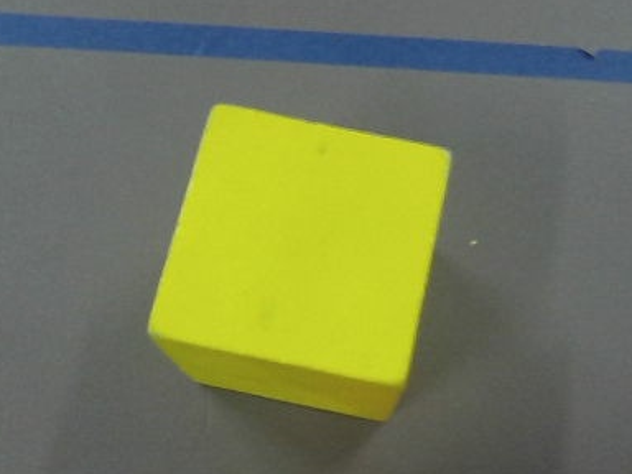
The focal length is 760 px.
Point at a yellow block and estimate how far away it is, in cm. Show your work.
Position in the image: (297, 270)
Edge pixels: (173, 236), (425, 286)
Span in pixels = sqrt((425 - 173)**2 + (286 - 236)**2) = 257 px
Physical span ~ 5.2 cm
Depth = focal length * physical span / span in pixels = 760 * 5.2 / 257 = 15.4 cm
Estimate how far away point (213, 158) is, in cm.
15.8
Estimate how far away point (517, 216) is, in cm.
21.8
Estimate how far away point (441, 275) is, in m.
0.213
